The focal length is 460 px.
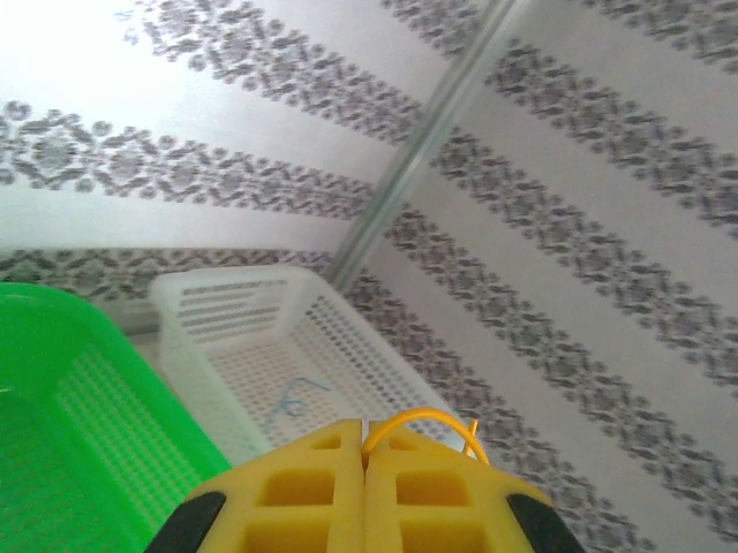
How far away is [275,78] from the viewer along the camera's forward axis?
455 mm

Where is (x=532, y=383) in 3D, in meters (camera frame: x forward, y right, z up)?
(0.622, 0.235, -0.142)

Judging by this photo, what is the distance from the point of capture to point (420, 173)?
69.7 cm

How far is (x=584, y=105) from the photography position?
56.5 cm

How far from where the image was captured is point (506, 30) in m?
0.603

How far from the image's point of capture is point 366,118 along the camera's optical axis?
0.586 metres

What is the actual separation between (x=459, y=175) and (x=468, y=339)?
24.1cm

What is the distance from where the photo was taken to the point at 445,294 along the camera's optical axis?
689 millimetres

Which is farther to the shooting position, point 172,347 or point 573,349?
point 573,349

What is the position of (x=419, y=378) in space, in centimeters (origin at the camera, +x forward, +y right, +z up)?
(56.6, 7.2, -12.2)

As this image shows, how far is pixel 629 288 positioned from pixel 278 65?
47.8 centimetres

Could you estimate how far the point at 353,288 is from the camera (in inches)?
30.85

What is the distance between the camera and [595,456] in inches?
22.87

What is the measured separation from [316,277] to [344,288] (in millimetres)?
151

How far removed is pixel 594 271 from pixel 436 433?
0.285 metres

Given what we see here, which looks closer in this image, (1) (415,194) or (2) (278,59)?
(2) (278,59)

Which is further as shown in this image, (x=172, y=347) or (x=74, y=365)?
(x=172, y=347)
